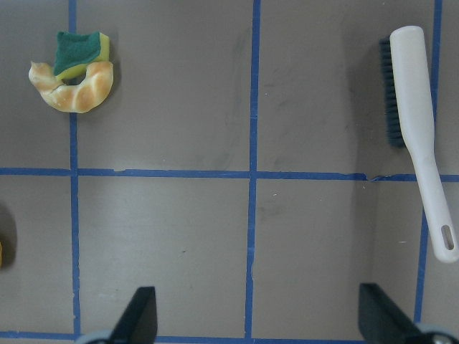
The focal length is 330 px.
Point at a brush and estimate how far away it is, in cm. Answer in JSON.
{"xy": [419, 137], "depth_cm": 39.2}
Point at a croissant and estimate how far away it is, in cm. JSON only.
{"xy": [75, 89], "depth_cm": 41.7}
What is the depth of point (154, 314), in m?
0.142
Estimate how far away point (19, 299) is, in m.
0.474
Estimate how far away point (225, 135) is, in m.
0.450
